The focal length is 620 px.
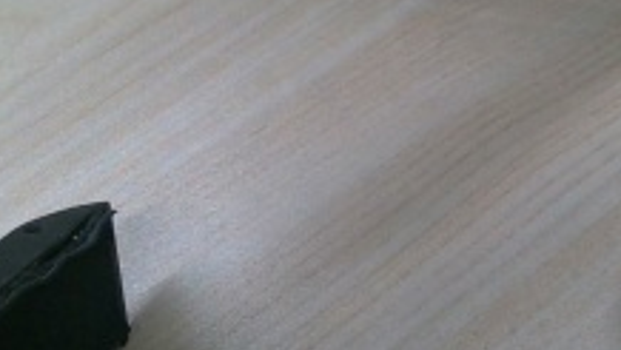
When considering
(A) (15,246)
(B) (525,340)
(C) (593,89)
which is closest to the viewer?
(A) (15,246)

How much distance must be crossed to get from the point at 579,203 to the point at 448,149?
0.026 m

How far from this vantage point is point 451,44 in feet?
0.417

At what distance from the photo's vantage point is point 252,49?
130mm

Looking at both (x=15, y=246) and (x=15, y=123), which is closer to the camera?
(x=15, y=246)

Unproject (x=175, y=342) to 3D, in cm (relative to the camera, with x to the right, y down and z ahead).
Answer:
(-2.2, 2.8, 10.4)

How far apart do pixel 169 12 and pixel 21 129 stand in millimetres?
38

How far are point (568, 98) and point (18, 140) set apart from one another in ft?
0.353

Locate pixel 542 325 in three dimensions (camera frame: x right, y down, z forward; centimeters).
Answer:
(3.9, 2.5, 10.0)

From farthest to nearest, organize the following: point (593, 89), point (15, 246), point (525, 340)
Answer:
1. point (593, 89)
2. point (525, 340)
3. point (15, 246)

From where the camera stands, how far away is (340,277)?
0.351 ft

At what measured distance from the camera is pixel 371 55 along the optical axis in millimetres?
127

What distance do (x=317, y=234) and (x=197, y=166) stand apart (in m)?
0.027

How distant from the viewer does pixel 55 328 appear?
75mm

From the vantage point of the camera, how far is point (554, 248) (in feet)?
0.348

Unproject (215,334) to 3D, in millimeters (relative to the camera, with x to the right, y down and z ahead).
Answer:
(-16, 27, 104)

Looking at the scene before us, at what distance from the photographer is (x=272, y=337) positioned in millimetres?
103

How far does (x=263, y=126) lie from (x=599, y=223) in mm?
65

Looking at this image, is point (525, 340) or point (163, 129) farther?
point (163, 129)

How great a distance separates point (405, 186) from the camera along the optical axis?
0.373 feet

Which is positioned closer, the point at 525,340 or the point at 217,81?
the point at 525,340

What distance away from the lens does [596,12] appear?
0.420 feet

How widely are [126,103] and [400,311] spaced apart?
6.7cm
